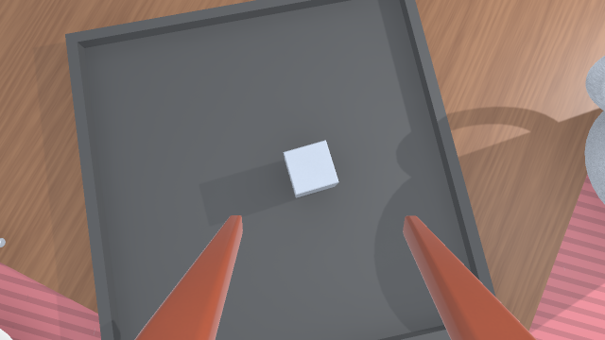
I'd like the distance from the camera to the block at x=310, y=168. (in centimeters)
Answer: around 20.4 centimeters
I'd like the distance from the camera to pixel x=355, y=307. (in centimeters)
Answer: around 21.8 centimeters
I'd like the distance from the camera to the tray at x=219, y=145. (in centimeters)
Answer: around 23.1 centimeters
I'd like the distance from the camera to pixel x=582, y=21. (in centimeters)
Answer: around 25.1 centimeters
I'd like the distance from the camera to pixel x=570, y=4. (in centimeters)
Answer: around 25.3 centimeters
